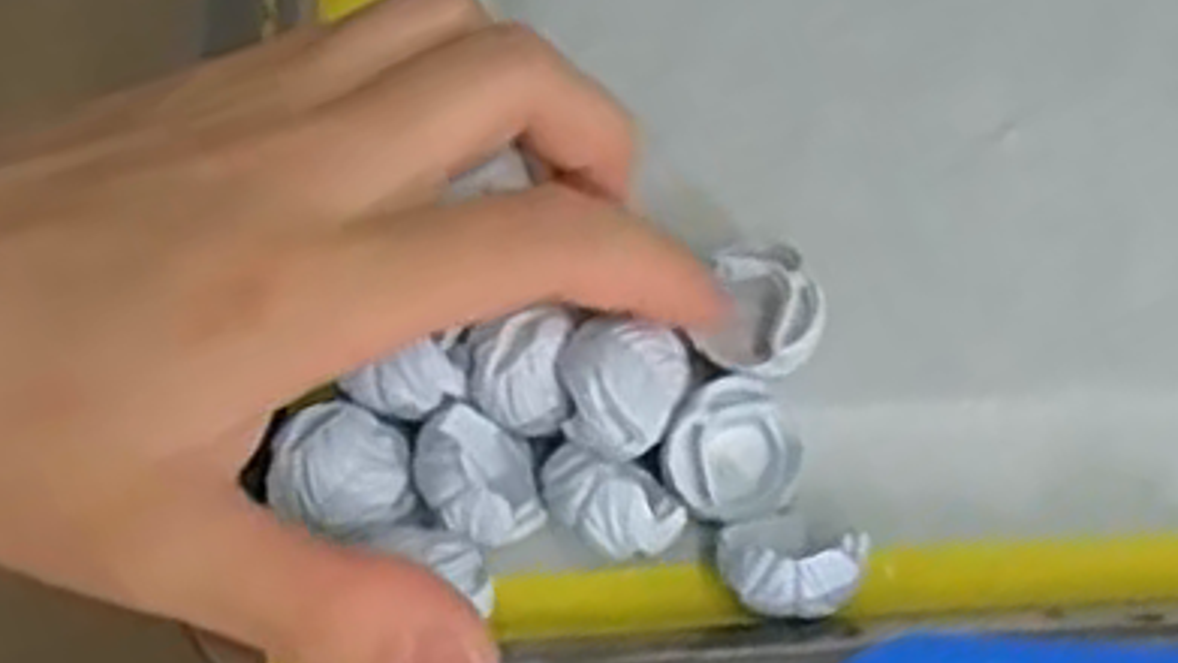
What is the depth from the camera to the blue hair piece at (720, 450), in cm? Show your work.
Edge pixels: (729, 375), (729, 526)
Physical span parallel to the image plane: about 2.5 cm
Span in the image = 526 - 375 = 151 px
Focal length: about 1760 px
Depth = focal length * physical span / span in the image = 1760 * 2.5 / 151 = 29.1 cm
